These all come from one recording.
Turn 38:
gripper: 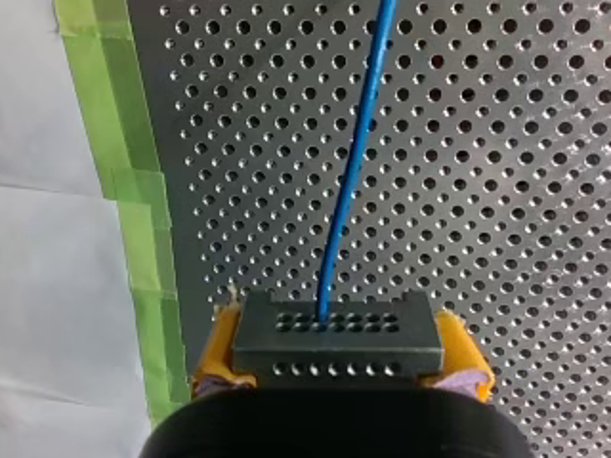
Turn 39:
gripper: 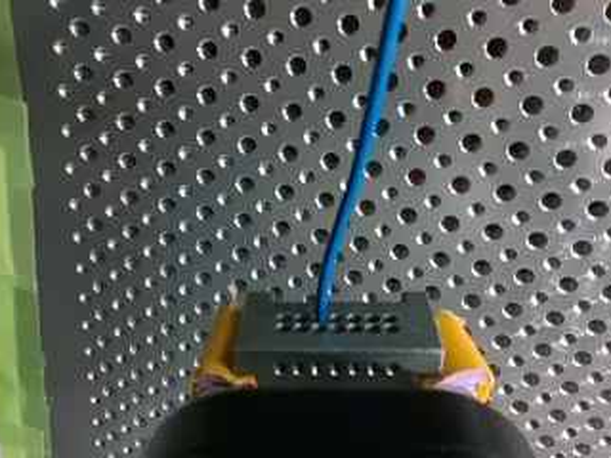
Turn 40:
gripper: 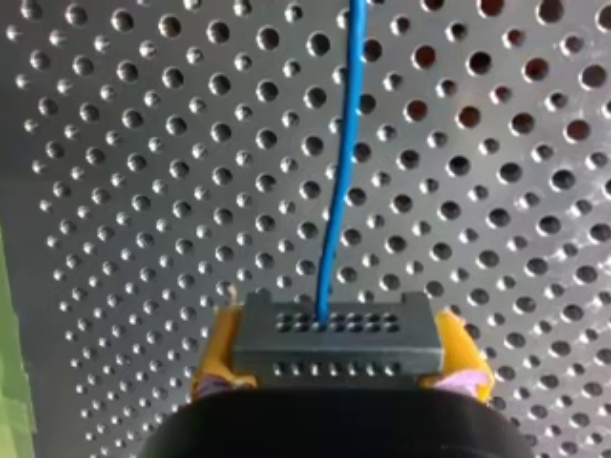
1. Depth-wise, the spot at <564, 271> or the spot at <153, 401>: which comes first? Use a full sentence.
Comparing the spot at <564, 271> and the spot at <153, 401>, the smaller distance from the camera belongs to the spot at <564, 271>.
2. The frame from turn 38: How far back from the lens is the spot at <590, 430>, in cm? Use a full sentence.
The image puts the spot at <590, 430> at a depth of 46.3cm.
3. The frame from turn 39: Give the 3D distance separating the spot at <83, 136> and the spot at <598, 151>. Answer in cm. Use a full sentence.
The vector from the spot at <83, 136> to the spot at <598, 151> has a length of 23.8cm.
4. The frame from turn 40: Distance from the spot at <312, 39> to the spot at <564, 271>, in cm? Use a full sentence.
From the spot at <564, 271> to the spot at <312, 39> it is 14.2cm.
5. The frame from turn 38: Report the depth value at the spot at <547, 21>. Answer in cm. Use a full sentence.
The spot at <547, 21> has a depth from the camera of 32.9cm.
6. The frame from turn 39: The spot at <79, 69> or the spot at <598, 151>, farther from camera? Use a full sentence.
Between the spot at <598, 151> and the spot at <79, 69>, the one that lies farther from the camera is the spot at <79, 69>.
